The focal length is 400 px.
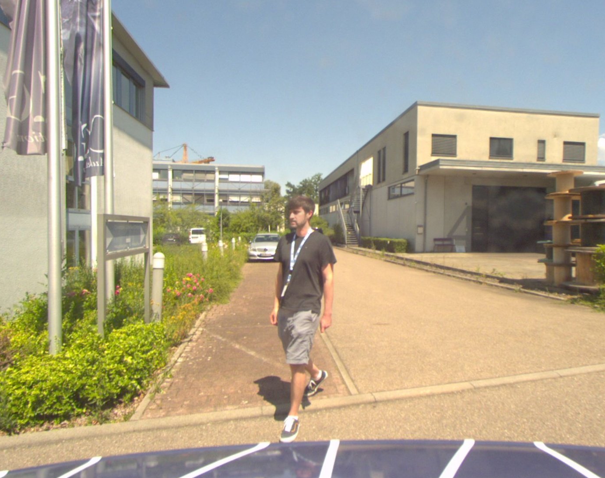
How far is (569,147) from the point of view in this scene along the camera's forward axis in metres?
24.2

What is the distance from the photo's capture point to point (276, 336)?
314 cm

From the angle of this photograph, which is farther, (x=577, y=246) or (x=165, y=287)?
(x=577, y=246)

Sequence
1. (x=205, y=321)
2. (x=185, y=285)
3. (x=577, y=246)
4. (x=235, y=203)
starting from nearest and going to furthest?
1. (x=205, y=321)
2. (x=185, y=285)
3. (x=577, y=246)
4. (x=235, y=203)

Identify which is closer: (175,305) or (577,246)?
(175,305)

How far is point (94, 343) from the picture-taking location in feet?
16.1

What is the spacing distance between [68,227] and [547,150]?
85.1ft

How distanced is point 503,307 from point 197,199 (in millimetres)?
50769

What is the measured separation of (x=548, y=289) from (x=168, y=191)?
51.7 meters

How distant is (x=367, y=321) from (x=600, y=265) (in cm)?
468

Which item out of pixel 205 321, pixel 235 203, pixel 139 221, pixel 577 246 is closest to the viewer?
pixel 205 321

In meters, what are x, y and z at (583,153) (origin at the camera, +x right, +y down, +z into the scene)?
(18.37, -5.53, 24.34)

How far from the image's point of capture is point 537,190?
24.6m

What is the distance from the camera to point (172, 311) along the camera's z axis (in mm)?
7353

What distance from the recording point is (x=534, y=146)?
2399 centimetres

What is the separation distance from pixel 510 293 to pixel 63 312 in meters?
9.47

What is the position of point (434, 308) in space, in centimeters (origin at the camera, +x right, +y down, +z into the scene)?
(281, 147, 812)

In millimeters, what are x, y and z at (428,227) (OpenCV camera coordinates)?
(7855, -722, 23706)

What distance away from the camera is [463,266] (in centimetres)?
1579

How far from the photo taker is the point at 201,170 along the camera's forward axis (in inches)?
2155

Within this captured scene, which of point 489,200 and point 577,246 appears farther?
point 489,200

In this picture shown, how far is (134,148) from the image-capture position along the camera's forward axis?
57.5 ft

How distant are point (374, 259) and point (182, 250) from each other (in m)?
10.7
